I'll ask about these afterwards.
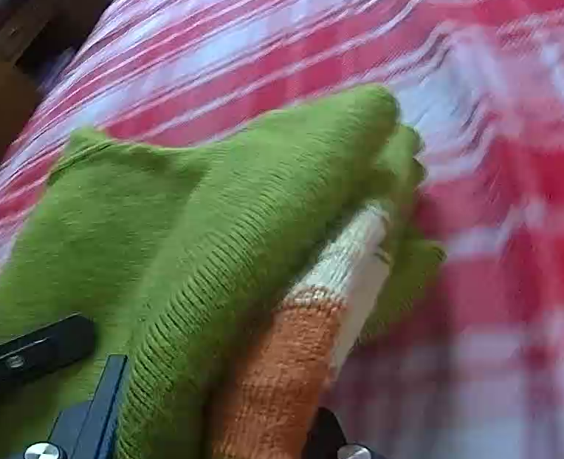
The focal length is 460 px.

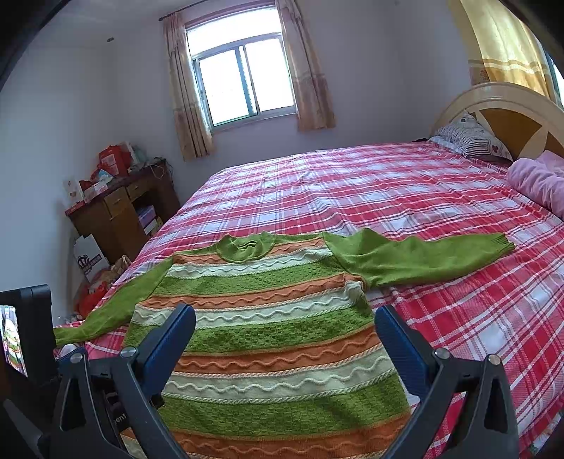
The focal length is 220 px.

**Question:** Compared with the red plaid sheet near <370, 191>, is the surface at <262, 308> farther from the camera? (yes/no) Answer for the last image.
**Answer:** no

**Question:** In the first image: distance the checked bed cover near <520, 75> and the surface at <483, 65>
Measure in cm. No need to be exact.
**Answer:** The distance is about 2 centimetres.

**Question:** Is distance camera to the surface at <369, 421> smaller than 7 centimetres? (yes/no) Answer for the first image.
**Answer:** no

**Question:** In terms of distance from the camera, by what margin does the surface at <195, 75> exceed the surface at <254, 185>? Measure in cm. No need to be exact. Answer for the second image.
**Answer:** 76 centimetres more distance.

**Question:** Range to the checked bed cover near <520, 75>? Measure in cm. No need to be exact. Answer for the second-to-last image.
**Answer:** About 20 centimetres from the camera.

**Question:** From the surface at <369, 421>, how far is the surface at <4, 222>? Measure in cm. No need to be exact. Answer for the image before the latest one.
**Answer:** Just about 43 centimetres.

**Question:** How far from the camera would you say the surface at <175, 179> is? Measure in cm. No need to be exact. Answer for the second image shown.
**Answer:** Looks like 225 centimetres.

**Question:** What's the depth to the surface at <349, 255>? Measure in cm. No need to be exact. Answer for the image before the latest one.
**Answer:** Estimated at 11 centimetres.

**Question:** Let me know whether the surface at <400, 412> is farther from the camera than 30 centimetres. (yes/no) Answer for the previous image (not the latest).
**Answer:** no

